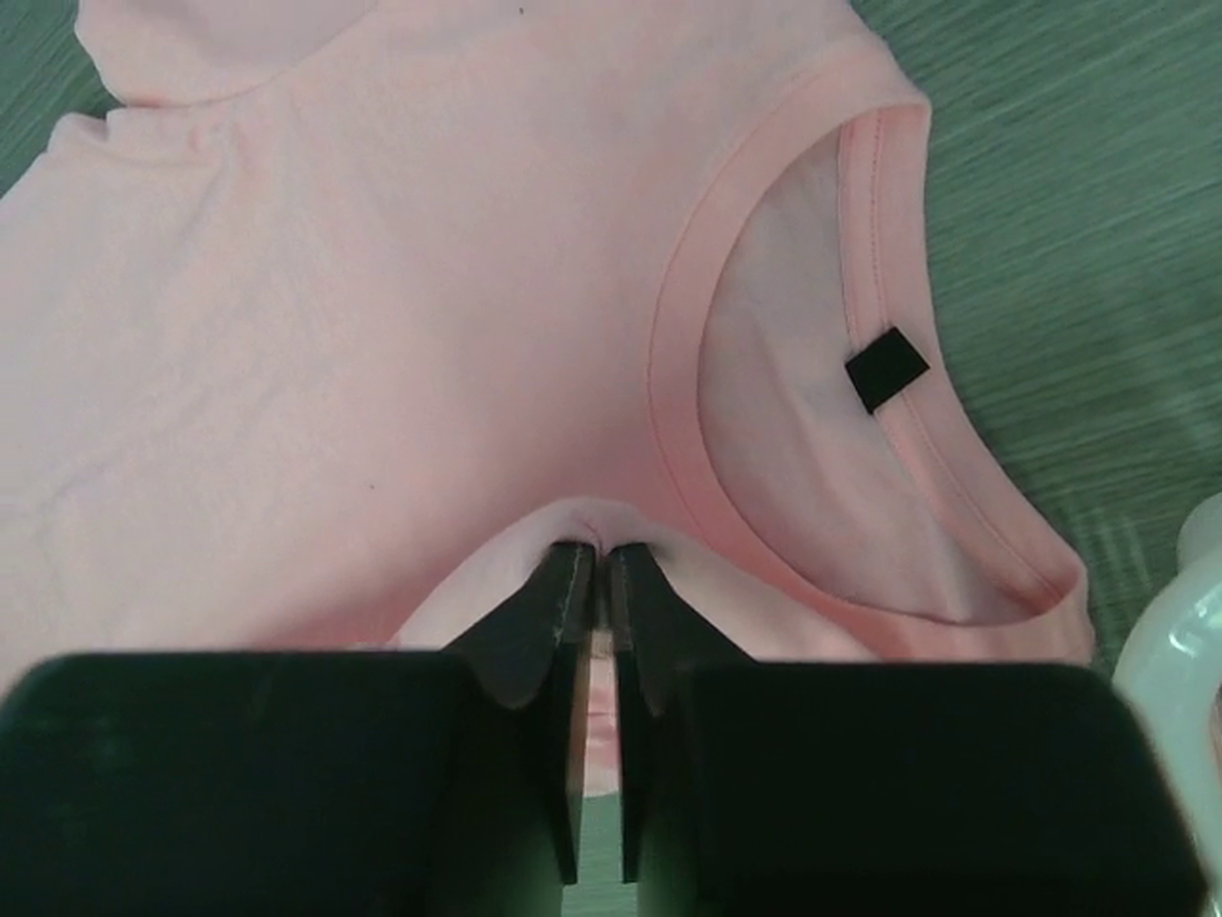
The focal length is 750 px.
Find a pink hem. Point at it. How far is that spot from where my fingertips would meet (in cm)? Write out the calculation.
Where the fingertips would meet: pixel (599, 548), depth ≈ 14.9 cm
Pink hem: pixel (854, 81), depth ≈ 20.0 cm
Ahead = object depth - fingertip depth = 20.0 - 14.9 = 5.1 cm
Right of the fingertips ≈ 6.8 cm
Down from the fingertips ≈ -12.0 cm
Total distance = sqrt(ahead^2 + right^2 + down^2) = sqrt(5.1^2 + 6.8^2 + (-12.0)^2) = 14.7 cm
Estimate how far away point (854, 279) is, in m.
0.21
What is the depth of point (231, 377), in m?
0.31
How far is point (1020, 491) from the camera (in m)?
0.22
